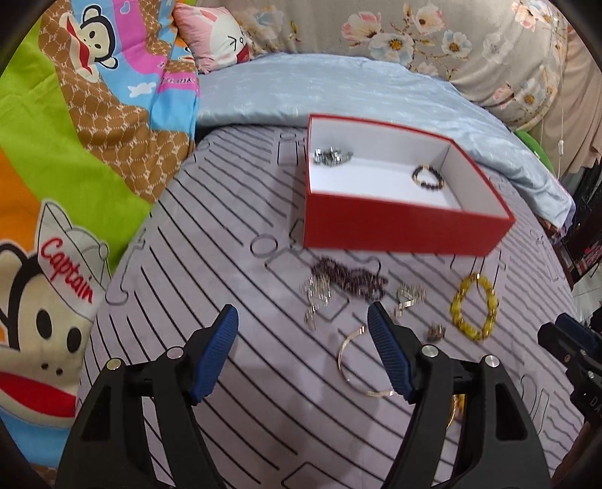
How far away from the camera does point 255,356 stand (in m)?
0.15

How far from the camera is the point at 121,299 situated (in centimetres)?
16.7

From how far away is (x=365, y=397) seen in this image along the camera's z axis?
13.8cm

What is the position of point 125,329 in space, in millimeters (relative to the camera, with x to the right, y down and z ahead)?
(-155, 75, 151)

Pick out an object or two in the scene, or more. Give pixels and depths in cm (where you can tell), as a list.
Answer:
- silver watch [331, 155]: 30.4 cm
- red box [398, 227]: 18.7 cm
- cartoon monkey blanket [56, 150]
- thin gold bangle [351, 367]
- pale blue quilt [338, 90]: 46.6 cm
- dark bead bracelet [428, 176]

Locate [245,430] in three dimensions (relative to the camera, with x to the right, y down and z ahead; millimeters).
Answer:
(-38, 130, 119)

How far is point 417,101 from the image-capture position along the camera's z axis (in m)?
0.50

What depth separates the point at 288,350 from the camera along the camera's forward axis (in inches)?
6.29

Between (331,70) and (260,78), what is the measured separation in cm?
31.4

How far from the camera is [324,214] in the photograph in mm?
181

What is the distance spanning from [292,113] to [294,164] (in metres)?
0.13

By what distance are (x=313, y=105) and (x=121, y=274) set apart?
1.317 feet

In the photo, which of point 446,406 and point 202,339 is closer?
point 446,406

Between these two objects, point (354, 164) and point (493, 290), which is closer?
point (493, 290)

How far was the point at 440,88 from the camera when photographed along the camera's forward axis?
75.8 cm

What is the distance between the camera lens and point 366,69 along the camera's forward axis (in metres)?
0.75

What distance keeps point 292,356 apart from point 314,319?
3.4 centimetres
